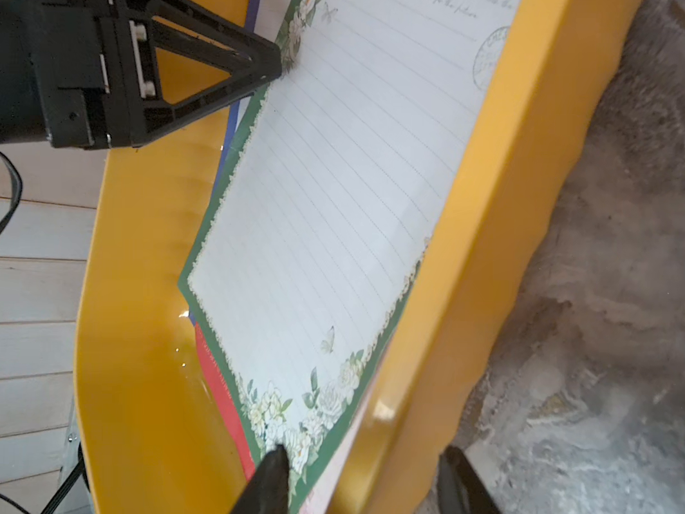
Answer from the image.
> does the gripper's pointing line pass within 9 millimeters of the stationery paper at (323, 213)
no
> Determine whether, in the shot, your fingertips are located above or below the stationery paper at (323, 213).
below
